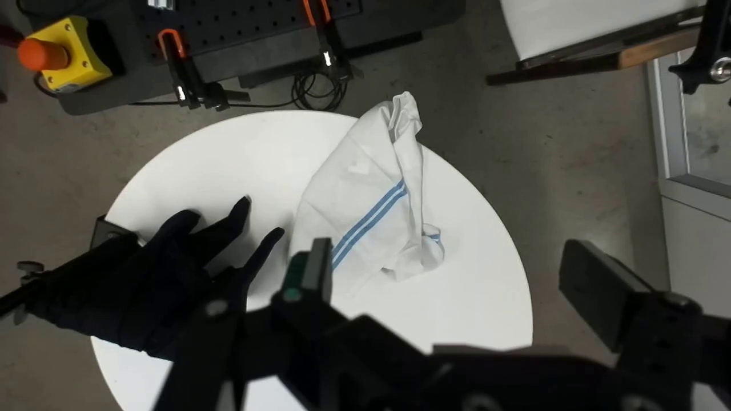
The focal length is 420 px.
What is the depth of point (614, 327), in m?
0.130
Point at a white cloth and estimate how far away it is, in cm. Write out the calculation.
Pixel: (354, 194)
Opposite edges: (299, 206), (421, 184)
Size in pixels = √((421 - 299)² + (206 - 184)²) = 124 px
Real size ≈ 23.2 cm
Depth = focal length · real size / size in pixels = 420 · 23.2 / 124 = 78.6 cm
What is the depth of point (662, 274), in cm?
159.8
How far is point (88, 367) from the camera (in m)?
1.973
